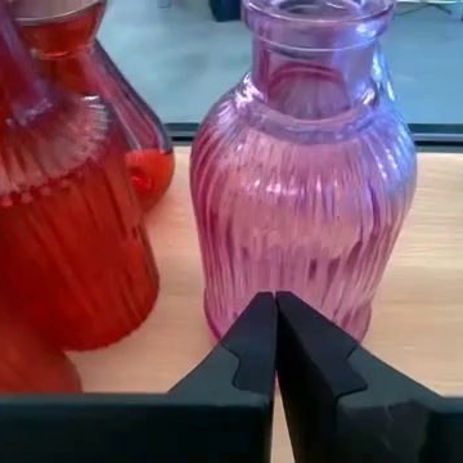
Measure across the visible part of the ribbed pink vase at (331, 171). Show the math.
Physical size ≈ 6.1 cm
Opposite edges: (190, 171), (416, 171)
Size in the image = 416 - 190 = 226 px
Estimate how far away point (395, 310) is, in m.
0.182
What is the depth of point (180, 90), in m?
1.964
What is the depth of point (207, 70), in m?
2.069
